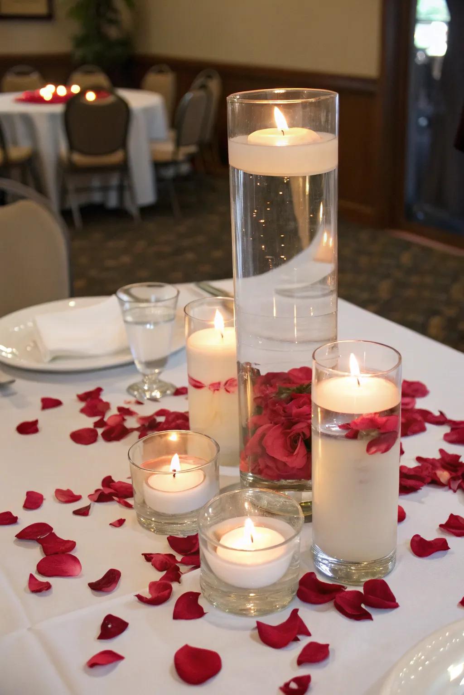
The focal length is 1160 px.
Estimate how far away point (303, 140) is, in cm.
111.7
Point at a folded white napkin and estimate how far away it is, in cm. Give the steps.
Pixel: (81, 330)
Endpoints: (36, 338), (123, 325)
Size in pixels = √((123 - 36)² + (338 - 325)²) = 88 px
Actual size ≈ 11.7 cm
Depth = focal length · actual size / size in pixels = 1160 · 11.7 / 88 = 154.2 cm
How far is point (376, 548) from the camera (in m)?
1.09
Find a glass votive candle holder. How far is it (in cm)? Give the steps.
Pixel: (355, 459)
Endpoints: (353, 582), (357, 340)
Size in pixels = √((357 - 353)² + (582 - 340)²) = 242 px
Actual size ≈ 22.5 cm
Depth = focal length · actual size / size in pixels = 1160 · 22.5 / 242 = 107.9 cm
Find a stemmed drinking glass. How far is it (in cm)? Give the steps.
Pixel: (149, 334)
Endpoints: (147, 282), (152, 399)
Size in pixels = √((152 - 147)² + (399 - 282)²) = 117 px
Actual size ≈ 14.5 cm
Depth = focal length · actual size / size in pixels = 1160 · 14.5 / 117 = 143.8 cm
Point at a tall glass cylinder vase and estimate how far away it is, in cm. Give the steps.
Pixel: (283, 273)
Endpoints: (276, 488), (287, 89)
Size in pixels = √((287 - 276)² + (488 - 89)²) = 399 px
Actual size ≈ 39.9 cm
Depth = focal length · actual size / size in pixels = 1160 · 39.9 / 399 = 116.0 cm
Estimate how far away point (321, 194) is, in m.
1.14
